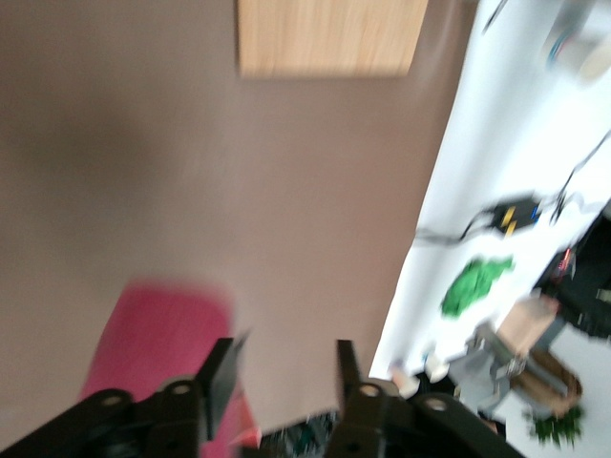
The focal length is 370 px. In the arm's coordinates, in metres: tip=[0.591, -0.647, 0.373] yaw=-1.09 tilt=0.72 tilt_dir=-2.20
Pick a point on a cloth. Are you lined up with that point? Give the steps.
Cloth: at (152, 343)
Spot straight below the gripper: (179, 88)
Gap right in the image ≈ -0.071 m
Gap up in the image ≈ -0.074 m
Image right, in the arm's axes = (cos(yaw), sin(yaw)) = (cos(-1.09), sin(-1.09)) = (0.462, -0.887)
Image up, in the arm's axes = (-sin(yaw), cos(yaw)) = (0.887, 0.462)
Move = gap right × image right + gap up × image up = -0.071 × (0.462, -0.887) + (-0.074) × (0.887, 0.462) = (-0.098, 0.029) m
Goal = tip + move = (0.591, -0.647) + (-0.098, 0.029) = (0.493, -0.618) m
Length of the move = √((-0.098)² + 0.029²) = 0.102 m
Lined up (within 0.02 m)? 0.102 ≥ 0.02, so no
